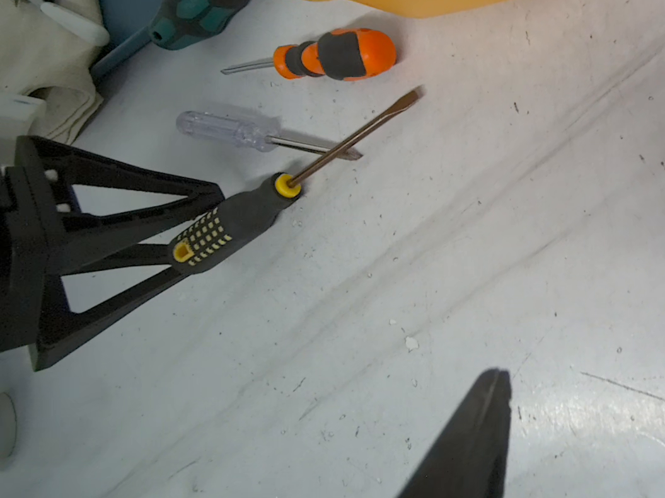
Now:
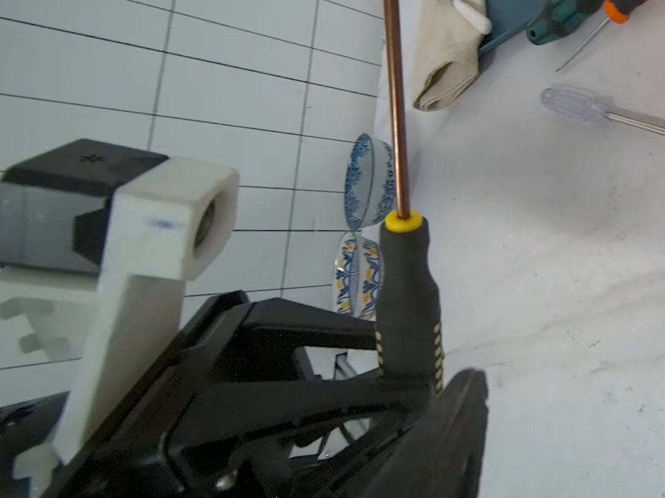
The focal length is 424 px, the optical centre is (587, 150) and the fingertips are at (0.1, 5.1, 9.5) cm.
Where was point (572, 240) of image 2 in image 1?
[257, 276]
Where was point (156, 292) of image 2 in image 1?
out of view
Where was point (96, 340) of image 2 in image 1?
out of view
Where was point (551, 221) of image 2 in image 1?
[229, 262]
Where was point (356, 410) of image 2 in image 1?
out of view
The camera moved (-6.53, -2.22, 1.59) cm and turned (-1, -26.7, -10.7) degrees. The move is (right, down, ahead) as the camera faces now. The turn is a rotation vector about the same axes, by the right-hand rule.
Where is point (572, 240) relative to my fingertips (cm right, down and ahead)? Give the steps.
In image 1: (257, 276)
Lens distortion: small
Corrected for the turn = (257, 276) rotated by (1, 26.7, 10.7) degrees = (491, 209)
Shift in x = 491 − 572 = -81 px
Pixels from centre = 491 − 587 = -96 px
Depth = (focal length × move right − pixels from centre × move ahead) ÷ shift = (424 × (-6.53) − (-96) × 1.59) ÷ (-81) = (-2768.72 − (-152.64)) ÷ (-81) = -2616.08 ÷ (-81) = 32.3 cm
Right of the camera ≈ -1.2 cm
Down from the camera ≈ 6.4 cm
From the fingertips = (right, down, depth) − fingertips = (-1.2, 6.4, 32.3) − (0.1, 5.1, 9.5) = (-1.3, 1.3, 22.8) cm
If I closed now, would that point be between the fingertips? no
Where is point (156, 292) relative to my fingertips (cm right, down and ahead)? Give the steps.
In image 1: out of view, so can't triangulate
Estimated depth ≈ 13.4 cm
Right of the camera ≈ -13.7 cm
Down from the camera ≈ 4.2 cm
From the fingertips = (right, down, depth) − fingertips = (-13.7, 4.2, 13.4) − (0.1, 5.1, 9.5) = (-13.8, -0.9, 3.9) cm
If I closed now, would that point be between the fingertips? no
